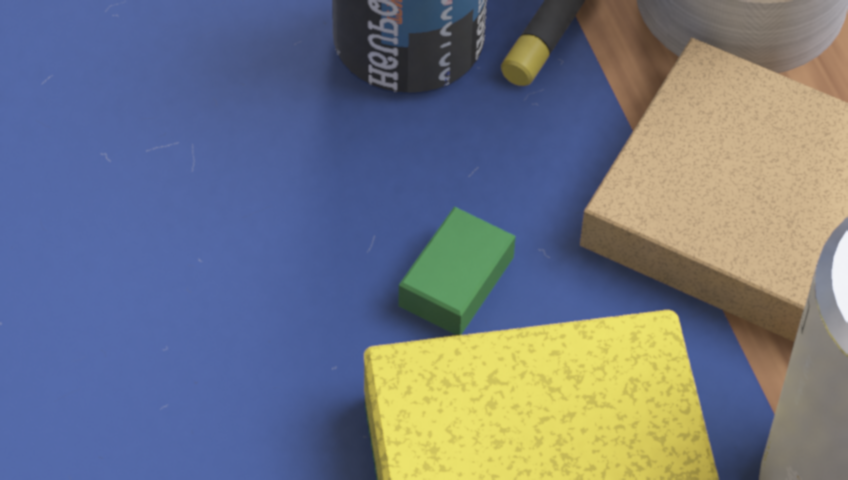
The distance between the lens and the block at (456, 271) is 30.0 in.
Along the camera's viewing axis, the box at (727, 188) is 30.4 in out.
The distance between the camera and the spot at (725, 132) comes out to 31.0 in.
